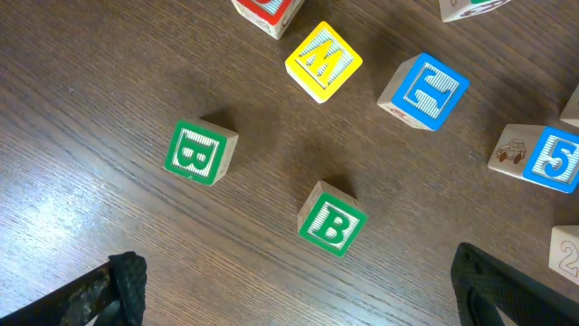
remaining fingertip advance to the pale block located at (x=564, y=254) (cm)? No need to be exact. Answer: 7
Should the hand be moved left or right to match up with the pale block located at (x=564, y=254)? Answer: right
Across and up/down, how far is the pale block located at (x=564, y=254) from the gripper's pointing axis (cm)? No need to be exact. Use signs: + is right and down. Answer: 18, 6
